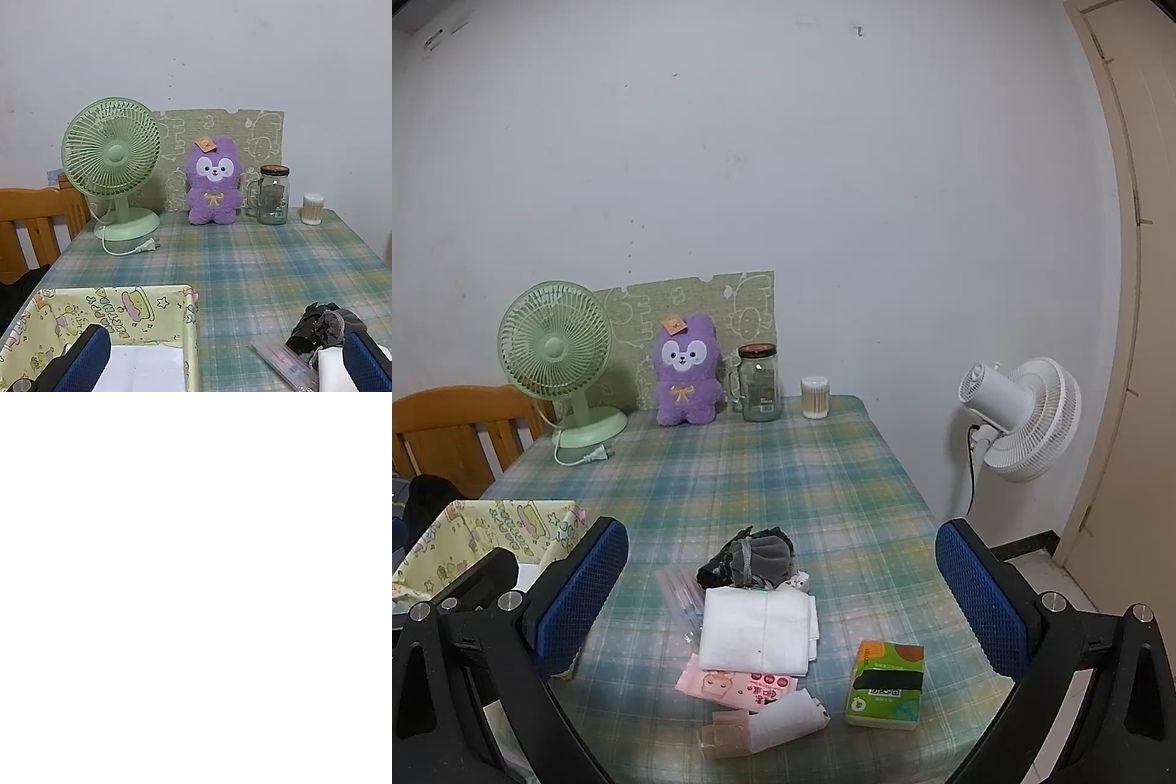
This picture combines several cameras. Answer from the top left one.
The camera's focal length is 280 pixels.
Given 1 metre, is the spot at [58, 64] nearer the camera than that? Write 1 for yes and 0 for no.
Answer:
1
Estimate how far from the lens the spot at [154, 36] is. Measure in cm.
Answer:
66.1 centimetres.
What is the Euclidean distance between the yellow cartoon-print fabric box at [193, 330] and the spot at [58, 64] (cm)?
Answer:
Somewhere around 77.8 centimetres.
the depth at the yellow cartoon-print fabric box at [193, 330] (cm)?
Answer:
It's 23.7 centimetres away.
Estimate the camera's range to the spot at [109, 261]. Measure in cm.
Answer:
Close to 55.3 centimetres.
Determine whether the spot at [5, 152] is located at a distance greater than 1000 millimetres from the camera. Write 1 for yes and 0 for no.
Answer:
0
